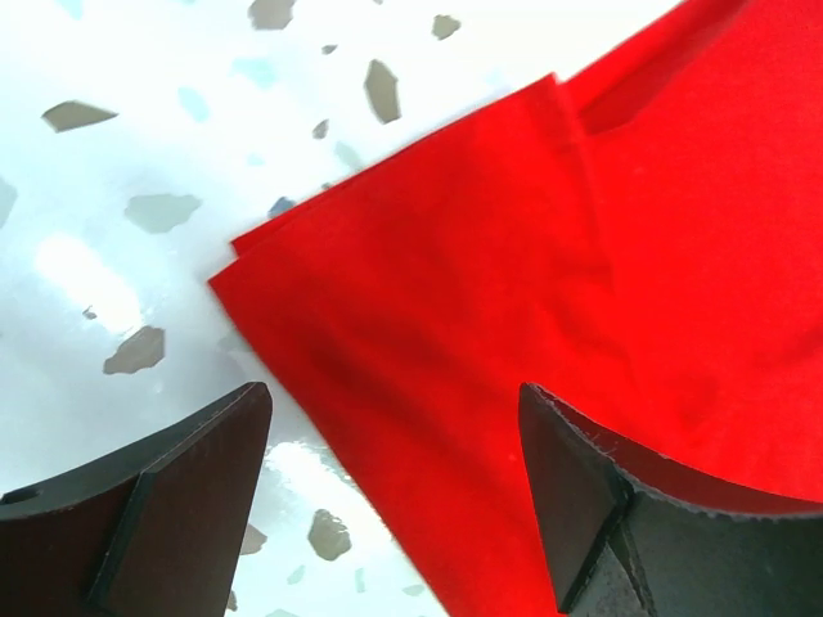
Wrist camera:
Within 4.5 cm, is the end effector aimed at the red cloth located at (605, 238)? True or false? false
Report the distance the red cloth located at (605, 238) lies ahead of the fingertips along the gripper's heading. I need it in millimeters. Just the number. 74
